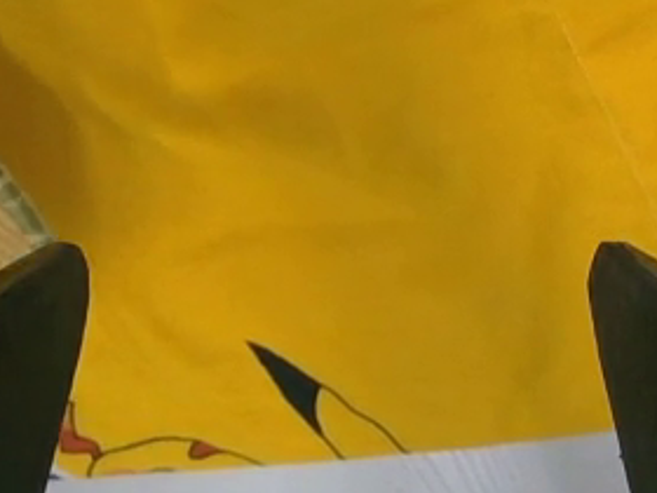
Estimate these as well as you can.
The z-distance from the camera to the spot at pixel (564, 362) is 34.1 cm.
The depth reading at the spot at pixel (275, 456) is 43.9 cm.
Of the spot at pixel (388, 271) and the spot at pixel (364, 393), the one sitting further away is the spot at pixel (364, 393).
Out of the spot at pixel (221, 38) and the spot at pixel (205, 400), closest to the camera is the spot at pixel (221, 38).
